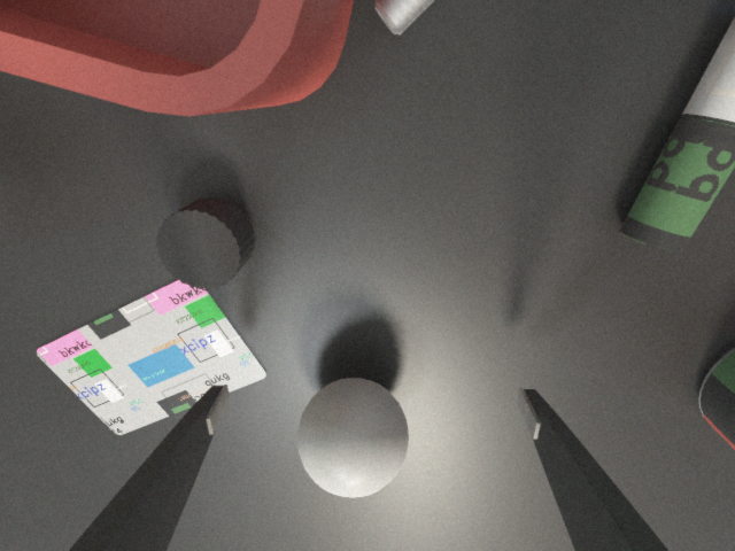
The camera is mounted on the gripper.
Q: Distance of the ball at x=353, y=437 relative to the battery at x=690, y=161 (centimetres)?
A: 13.2
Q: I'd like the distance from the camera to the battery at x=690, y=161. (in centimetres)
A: 11.4
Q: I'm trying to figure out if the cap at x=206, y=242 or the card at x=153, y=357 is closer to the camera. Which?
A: cap
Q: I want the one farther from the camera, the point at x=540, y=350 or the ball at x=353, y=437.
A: point at x=540, y=350
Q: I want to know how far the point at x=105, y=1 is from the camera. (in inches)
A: 4.5
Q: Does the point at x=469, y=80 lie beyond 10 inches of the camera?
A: no
